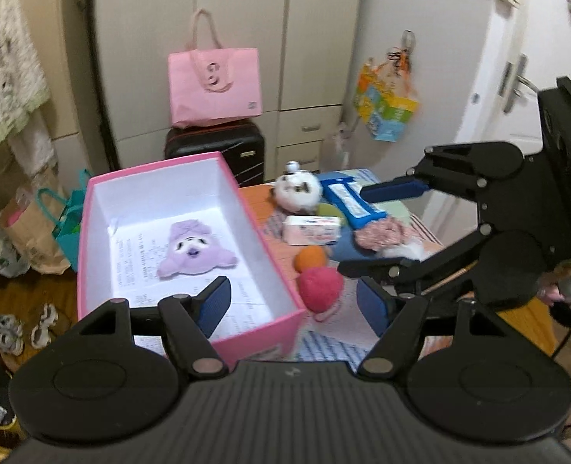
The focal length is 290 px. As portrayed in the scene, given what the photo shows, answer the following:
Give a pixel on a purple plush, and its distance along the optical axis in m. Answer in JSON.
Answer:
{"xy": [195, 252], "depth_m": 0.372}

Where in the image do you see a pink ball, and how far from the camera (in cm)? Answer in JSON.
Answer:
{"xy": [320, 287], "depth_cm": 35.5}

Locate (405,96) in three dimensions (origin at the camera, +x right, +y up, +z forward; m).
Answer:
(0.411, 0.456, 0.850)

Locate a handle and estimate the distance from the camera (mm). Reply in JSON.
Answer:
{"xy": [516, 83], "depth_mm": 621}

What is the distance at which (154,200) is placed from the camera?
42.3 centimetres

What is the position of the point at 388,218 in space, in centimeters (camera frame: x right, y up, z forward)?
(16.8, 2.1, 45.5)

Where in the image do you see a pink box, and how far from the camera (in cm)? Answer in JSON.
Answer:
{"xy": [248, 223], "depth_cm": 34.3}

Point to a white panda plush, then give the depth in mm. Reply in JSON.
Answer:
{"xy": [296, 189], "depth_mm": 447}

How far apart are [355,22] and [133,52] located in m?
0.92

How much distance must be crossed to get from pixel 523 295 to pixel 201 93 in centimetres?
98.9

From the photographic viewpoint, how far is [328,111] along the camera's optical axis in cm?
129.9

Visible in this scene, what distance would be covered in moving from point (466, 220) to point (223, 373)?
1315mm

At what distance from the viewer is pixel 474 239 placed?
14.3 centimetres

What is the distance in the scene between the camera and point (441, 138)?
82.7cm

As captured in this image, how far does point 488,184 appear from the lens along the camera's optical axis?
15.8 cm

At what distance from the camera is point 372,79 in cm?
93.4

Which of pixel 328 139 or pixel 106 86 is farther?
pixel 328 139

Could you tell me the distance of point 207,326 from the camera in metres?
0.12

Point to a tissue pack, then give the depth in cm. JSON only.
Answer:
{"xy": [312, 228], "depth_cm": 43.0}

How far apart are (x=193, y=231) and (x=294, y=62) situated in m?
0.96

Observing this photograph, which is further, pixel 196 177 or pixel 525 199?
pixel 196 177

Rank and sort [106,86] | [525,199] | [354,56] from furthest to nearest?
[354,56]
[106,86]
[525,199]

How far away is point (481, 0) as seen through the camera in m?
0.48
